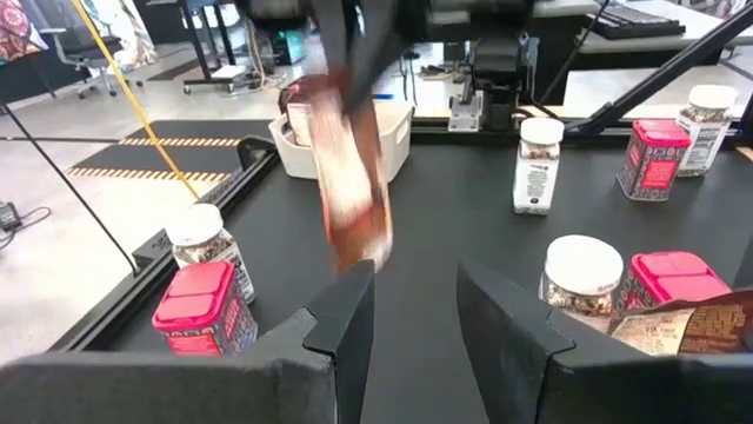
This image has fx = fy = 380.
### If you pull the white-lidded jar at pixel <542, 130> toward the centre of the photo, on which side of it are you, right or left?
Left.

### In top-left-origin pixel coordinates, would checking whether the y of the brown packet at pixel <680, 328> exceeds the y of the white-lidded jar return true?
Yes.

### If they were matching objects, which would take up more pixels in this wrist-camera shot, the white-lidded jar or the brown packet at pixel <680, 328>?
The brown packet.

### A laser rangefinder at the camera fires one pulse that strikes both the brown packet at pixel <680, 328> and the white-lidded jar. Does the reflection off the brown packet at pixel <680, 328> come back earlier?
Yes.

